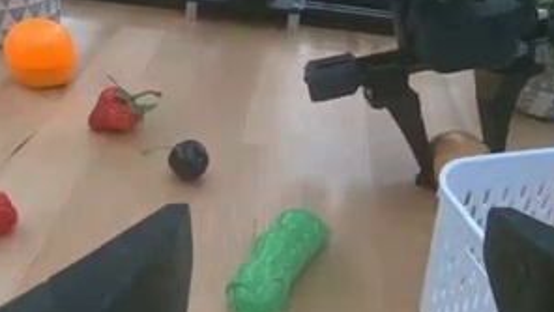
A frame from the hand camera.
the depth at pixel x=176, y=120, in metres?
0.458 m
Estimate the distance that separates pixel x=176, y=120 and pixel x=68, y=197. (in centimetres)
11.4 cm
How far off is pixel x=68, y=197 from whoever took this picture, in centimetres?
37.0 cm
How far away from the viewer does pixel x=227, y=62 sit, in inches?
21.8 in
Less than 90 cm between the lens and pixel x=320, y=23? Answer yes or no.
yes
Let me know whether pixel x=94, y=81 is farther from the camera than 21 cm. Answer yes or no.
yes
